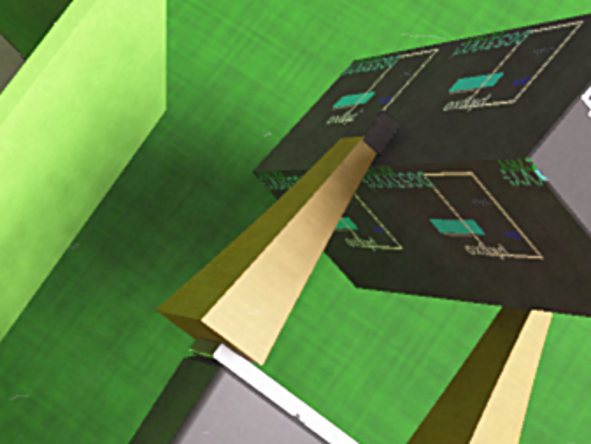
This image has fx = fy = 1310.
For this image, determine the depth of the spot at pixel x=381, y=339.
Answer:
607 millimetres
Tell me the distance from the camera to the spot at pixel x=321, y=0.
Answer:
669 millimetres
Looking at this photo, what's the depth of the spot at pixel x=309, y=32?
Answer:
661 millimetres
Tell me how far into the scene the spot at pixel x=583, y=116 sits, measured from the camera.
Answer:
402 millimetres
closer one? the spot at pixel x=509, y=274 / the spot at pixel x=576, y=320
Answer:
the spot at pixel x=509, y=274
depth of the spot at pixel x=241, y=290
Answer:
436 millimetres
